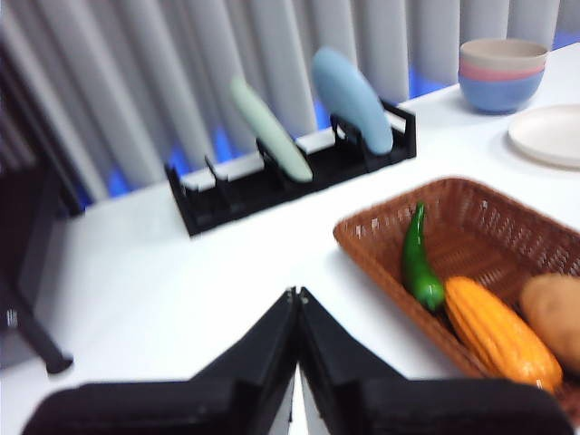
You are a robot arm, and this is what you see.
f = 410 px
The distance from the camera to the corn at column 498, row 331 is 13.3in.
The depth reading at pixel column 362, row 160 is 27.5in.
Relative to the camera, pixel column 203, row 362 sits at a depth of 16.8in.
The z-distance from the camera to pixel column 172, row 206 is 28.1in.
